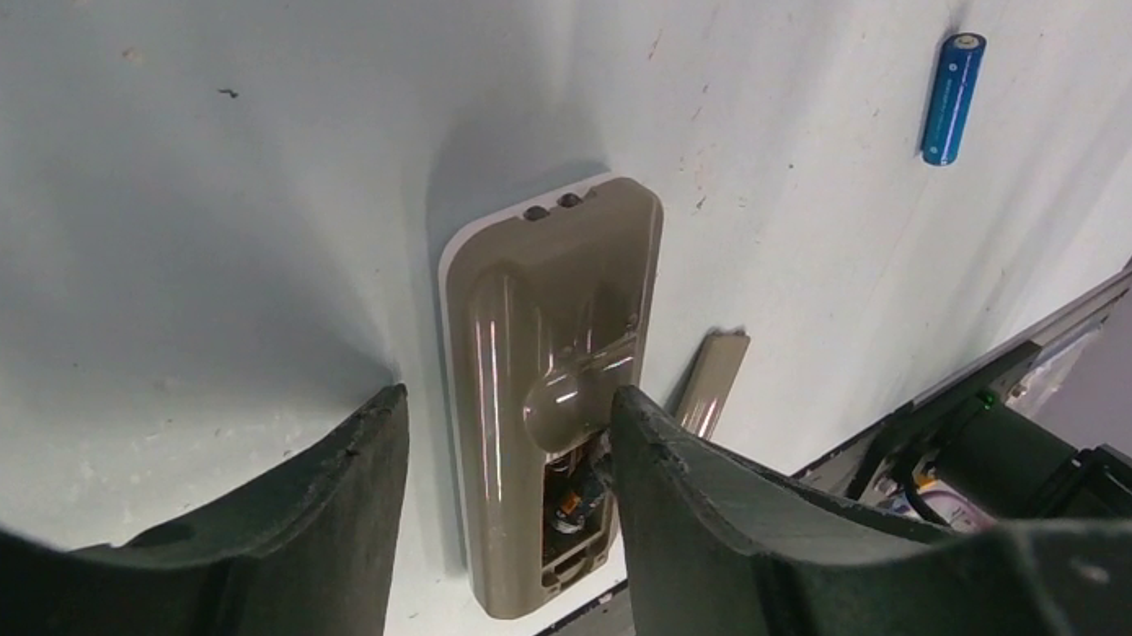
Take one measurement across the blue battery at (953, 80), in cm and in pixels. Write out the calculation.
True size: about 4.4 cm
Edges: (933, 165), (966, 32)
Size in the image = sqrt((966 - 933)^2 + (165 - 32)^2) = 137 px
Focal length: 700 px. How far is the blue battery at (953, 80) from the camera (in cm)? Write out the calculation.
Distance from the camera = focal length * true size / size in the image = 700 * 4.4 / 137 = 22.5 cm
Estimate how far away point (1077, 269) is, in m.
0.471
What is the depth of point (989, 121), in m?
0.255
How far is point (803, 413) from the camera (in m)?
0.309
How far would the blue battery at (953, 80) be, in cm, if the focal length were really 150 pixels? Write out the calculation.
Distance from the camera = focal length * true size / size in the image = 150 * 4.4 / 137 = 4.8 cm
